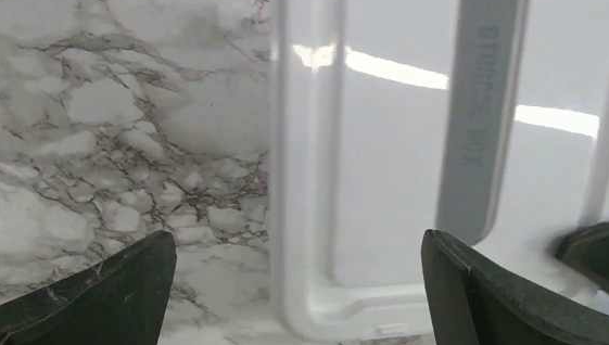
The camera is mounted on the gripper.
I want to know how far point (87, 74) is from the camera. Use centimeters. 39.4 centimeters
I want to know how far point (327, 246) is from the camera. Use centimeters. 25.8 centimeters
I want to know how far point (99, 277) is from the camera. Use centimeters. 10.3 centimeters
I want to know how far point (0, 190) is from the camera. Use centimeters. 35.1 centimeters
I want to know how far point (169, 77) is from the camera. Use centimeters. 43.2 centimeters
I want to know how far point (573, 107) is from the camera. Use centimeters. 25.8 centimeters
